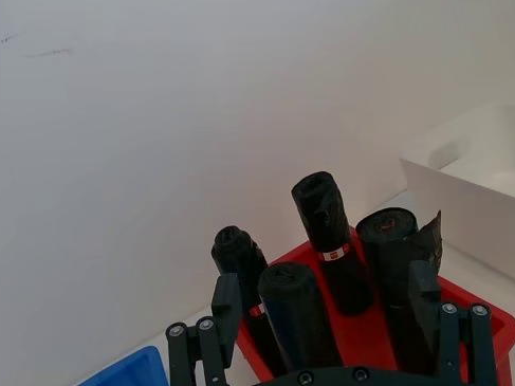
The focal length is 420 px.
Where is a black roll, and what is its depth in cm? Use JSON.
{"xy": [290, 293], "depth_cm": 27.2}
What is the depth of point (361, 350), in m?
0.413
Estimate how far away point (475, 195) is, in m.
0.422
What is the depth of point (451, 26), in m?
0.658
